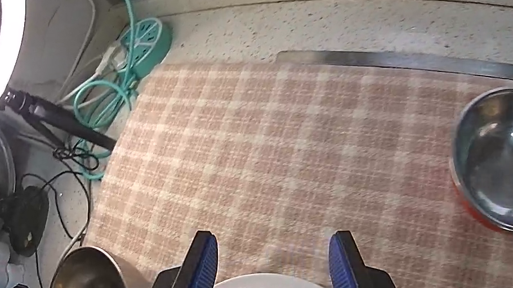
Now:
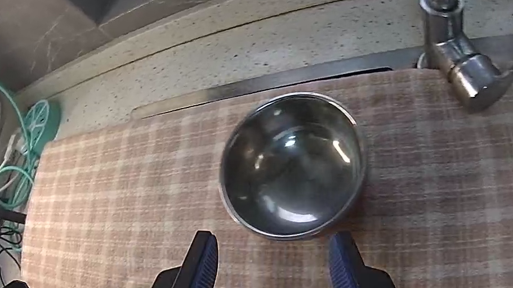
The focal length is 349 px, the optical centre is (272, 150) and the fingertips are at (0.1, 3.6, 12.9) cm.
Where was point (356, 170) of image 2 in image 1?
out of view
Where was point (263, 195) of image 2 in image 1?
[475, 181]
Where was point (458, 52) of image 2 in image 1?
out of view
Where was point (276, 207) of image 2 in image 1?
[485, 196]
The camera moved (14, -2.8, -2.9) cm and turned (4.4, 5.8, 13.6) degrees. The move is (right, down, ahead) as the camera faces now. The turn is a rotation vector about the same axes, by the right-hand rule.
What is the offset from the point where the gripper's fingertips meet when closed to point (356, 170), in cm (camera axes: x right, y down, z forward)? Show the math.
Match in image 1: out of view, so can't triangulate
Depth ≈ 23.5 cm
Right of the camera ≈ 5.8 cm
Down from the camera ≈ 1.4 cm
Offset = (right, down, depth) - fingertips = (5.8, 1.4, 23.5) - (0.1, 3.6, 12.9) = (5.7, -2.2, 10.6) cm
If I closed now, would that point be between the fingertips? no
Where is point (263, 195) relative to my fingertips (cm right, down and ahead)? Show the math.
Match in image 1: (475, 181)
Lens distortion: too large to triangulate
Depth ≈ 27.5 cm
Right of the camera = (x - centre x) · depth / focal length = (263 - 272) · 27.5 / 349 = -0.7 cm
Down from the camera = (y - centre y) · depth / focal length = (195 - 150) · 27.5 / 349 = 3.5 cm
Offset = (right, down, depth) - fingertips = (-0.7, 3.5, 27.5) - (0.1, 3.6, 12.9) = (-0.8, -0.1, 14.6) cm
If I closed now, would that point be between the fingertips? no
